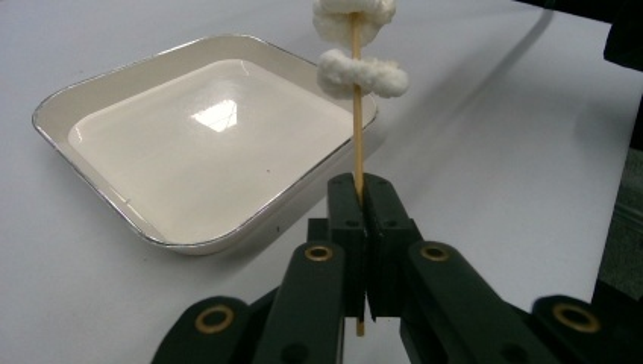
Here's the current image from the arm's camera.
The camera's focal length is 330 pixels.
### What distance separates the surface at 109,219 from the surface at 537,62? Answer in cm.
34.0

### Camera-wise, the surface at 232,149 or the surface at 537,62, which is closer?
surface at 232,149

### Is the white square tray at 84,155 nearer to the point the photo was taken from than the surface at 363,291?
No

